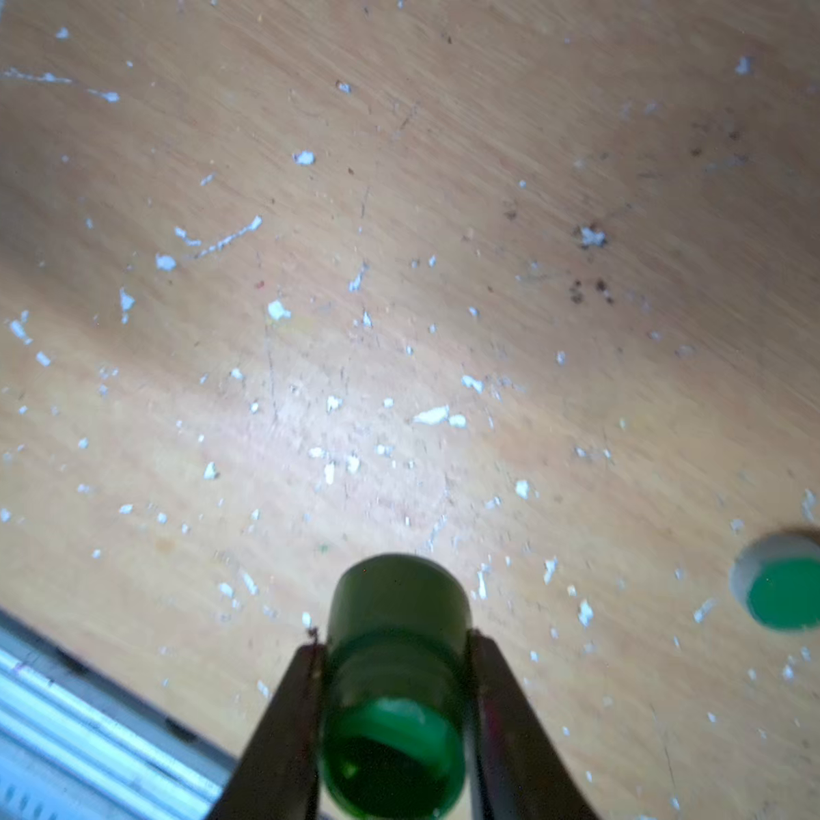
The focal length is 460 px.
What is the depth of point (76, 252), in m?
0.189
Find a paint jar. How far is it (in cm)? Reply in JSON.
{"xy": [398, 622], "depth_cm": 7.9}
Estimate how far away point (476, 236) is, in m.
0.160
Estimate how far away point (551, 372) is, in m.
0.169
